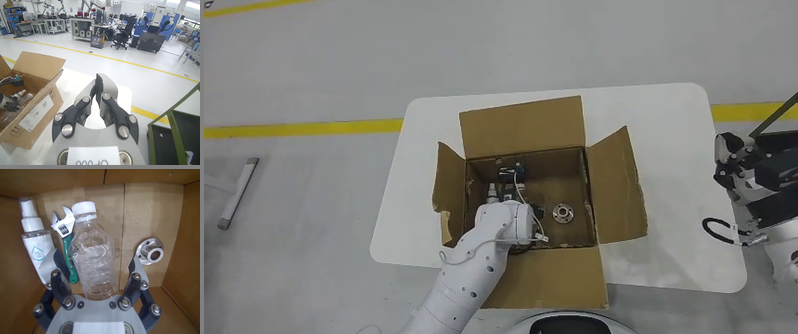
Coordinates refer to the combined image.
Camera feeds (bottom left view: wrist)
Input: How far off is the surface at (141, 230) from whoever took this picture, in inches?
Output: Roughly 5.5 in.
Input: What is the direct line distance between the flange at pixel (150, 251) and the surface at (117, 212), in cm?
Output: ~8.8 cm
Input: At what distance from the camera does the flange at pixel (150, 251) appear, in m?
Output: The depth is 0.128 m.
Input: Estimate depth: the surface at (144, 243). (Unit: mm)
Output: It's roughly 138 mm from the lens.
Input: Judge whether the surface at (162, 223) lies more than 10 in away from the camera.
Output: No
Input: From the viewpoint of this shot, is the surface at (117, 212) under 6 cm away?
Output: No
